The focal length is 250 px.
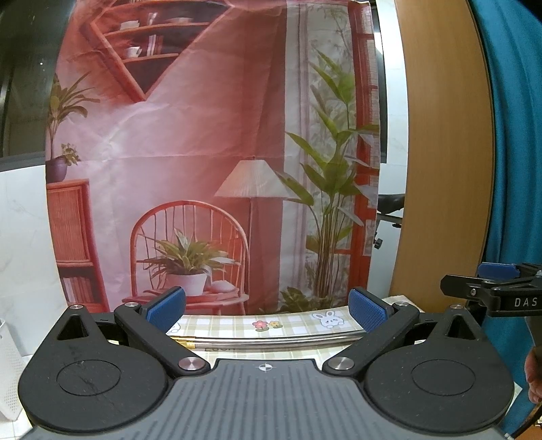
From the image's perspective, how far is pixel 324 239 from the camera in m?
0.898

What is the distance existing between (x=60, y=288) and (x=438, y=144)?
4.832 feet

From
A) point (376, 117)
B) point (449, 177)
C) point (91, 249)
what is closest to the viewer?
point (449, 177)

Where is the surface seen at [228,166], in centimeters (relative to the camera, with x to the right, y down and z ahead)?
(-11.7, -19.4, 76.7)

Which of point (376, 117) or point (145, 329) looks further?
point (376, 117)

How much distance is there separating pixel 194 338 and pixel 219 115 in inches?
25.14

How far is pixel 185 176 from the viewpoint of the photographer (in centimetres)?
74.6

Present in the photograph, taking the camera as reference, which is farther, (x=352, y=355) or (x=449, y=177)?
(x=449, y=177)

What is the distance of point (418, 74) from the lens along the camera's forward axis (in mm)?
609

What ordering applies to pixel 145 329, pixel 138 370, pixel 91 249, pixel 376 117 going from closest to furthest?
pixel 138 370 < pixel 145 329 < pixel 91 249 < pixel 376 117

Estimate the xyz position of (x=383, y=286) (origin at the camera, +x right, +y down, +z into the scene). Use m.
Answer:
(0.655, 0.323, 1.273)

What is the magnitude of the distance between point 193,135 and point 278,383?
2.545 feet

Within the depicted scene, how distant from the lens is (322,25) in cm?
70.3

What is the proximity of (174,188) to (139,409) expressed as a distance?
76.9 centimetres

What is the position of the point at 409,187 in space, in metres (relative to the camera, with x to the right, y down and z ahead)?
(0.478, -0.137, 0.740)

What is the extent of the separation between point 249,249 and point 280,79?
587mm

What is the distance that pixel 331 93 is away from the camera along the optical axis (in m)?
0.779

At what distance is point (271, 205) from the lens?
0.829 m

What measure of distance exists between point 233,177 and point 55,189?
63.4 centimetres

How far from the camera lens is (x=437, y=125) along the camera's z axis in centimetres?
61.3

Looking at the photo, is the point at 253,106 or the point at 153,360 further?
the point at 253,106

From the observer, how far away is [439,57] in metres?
0.530

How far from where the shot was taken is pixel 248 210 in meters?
0.817
